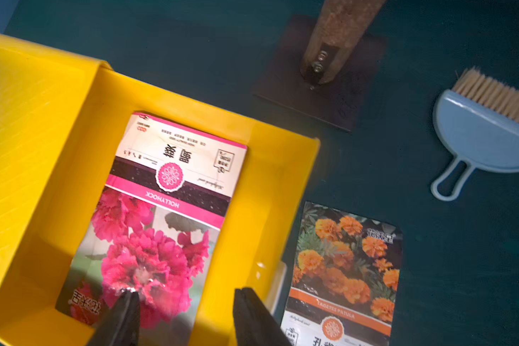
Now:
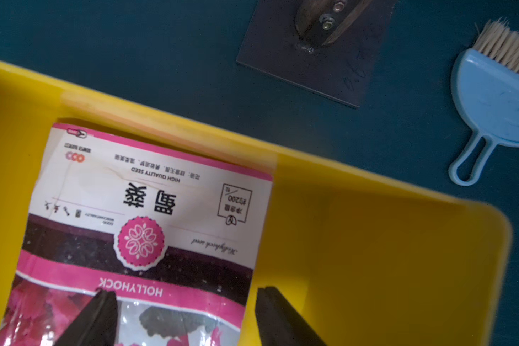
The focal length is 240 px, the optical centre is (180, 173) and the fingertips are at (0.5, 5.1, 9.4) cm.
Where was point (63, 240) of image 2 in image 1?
[131, 169]
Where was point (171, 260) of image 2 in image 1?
[185, 189]
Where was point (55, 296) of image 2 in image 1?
[123, 197]
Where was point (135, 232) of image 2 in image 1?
[168, 170]
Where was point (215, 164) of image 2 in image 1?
[214, 138]
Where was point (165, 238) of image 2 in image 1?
[183, 175]
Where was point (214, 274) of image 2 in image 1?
[208, 199]
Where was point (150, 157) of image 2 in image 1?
[179, 132]
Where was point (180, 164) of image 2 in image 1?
[195, 137]
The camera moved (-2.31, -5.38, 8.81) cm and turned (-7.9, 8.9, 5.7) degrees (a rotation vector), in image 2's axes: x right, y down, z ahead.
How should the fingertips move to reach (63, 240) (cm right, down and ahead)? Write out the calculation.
Match in image 1: (131, 169)
Lens distortion: small
With the camera's turn undone = (131, 169) rotated by (7.9, -8.9, -5.7) degrees = (88, 142)
Disparity in y = 142 - 240 = -98 px
Pixels from centre = 142 - 173 = -31 px
Depth = (focal length × move down - pixels from centre × move ahead) / disparity = (240 × (-5.38) - (-31) × 8.81) / (-98) = (-1291.2 - (-273.11)) / (-98) = -1018.09 / (-98) = 10.4 cm
Right of the camera ≈ -5.1 cm
Down from the camera ≈ 2.7 cm
From the fingertips = (right, down, depth) - fingertips = (-5.1, 2.7, 10.4) - (0.5, 5.1, 9.4) = (-5.6, -2.4, 1.0) cm
Between the fingers? no
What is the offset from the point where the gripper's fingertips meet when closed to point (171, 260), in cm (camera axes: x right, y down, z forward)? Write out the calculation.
Match in image 1: (185, 189)
Lens distortion: small
With the camera's turn undone = (185, 189) rotated by (7.9, -8.9, -5.7) degrees = (147, 157)
Disparity in y = 157 - 260 = -103 px
Pixels from centre = 157 - 173 = -16 px
Depth = (focal length × move down - pixels from centre × move ahead) / disparity = (240 × (-5.38) - (-16) × 8.81) / (-103) = (-1291.2 - (-140.96)) / (-103) = -1150.24 / (-103) = 11.2 cm
Right of the camera ≈ -0.4 cm
Down from the camera ≈ 3.8 cm
From the fingertips = (right, down, depth) - fingertips = (-0.4, 3.8, 11.2) - (0.5, 5.1, 9.4) = (-0.9, -1.3, 1.8) cm
Between the fingers? no
